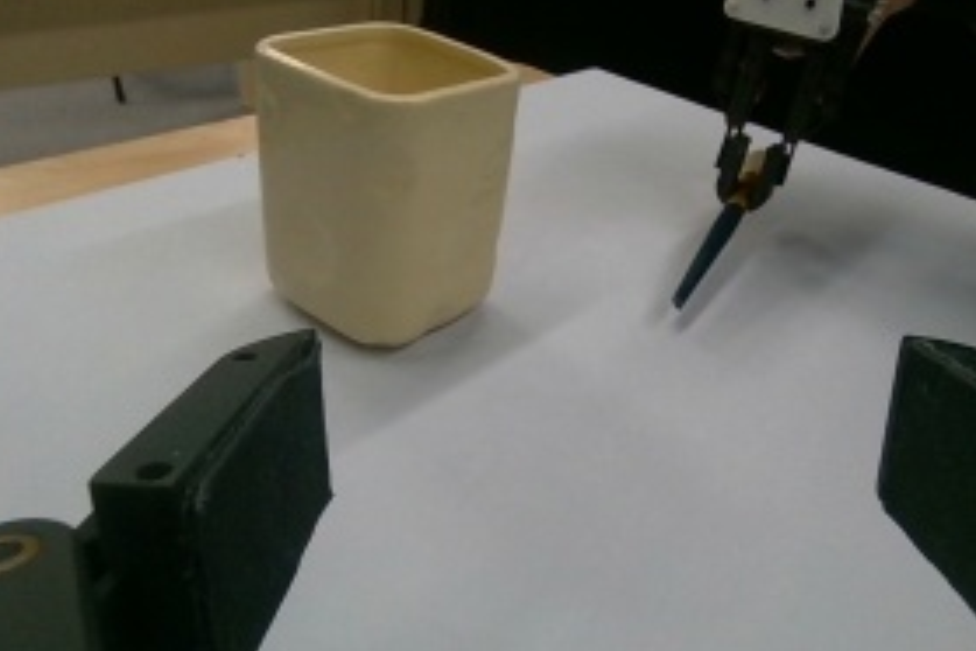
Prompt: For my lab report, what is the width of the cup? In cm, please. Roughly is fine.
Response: 10 cm

